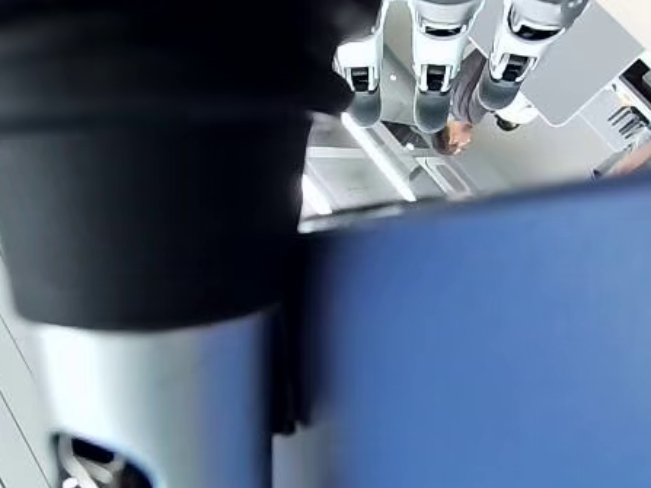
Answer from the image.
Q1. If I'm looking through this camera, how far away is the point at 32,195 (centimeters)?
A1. 5.5 cm.

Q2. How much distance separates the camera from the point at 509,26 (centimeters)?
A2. 12.4 cm.

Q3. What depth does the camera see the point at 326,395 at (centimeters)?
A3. 6.2 cm.

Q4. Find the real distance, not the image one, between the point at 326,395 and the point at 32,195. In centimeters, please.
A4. 4.5 cm.

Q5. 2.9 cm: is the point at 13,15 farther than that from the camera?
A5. Yep.

